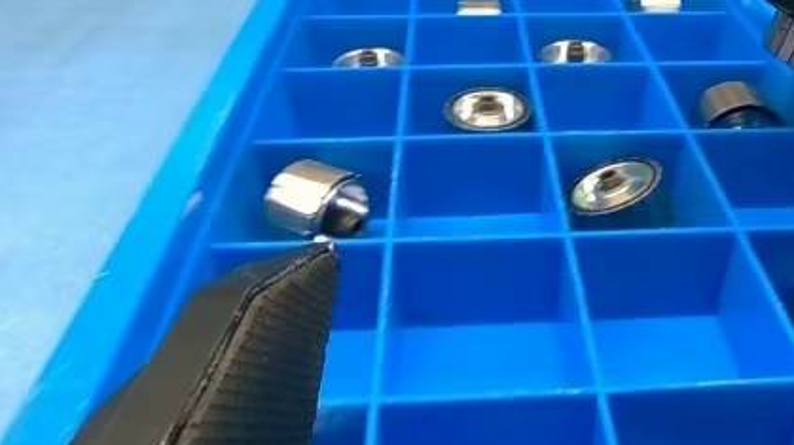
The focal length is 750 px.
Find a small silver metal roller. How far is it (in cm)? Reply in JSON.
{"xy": [313, 197], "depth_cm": 23.7}
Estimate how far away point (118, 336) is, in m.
0.156
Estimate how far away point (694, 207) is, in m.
0.256
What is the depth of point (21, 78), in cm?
38.3
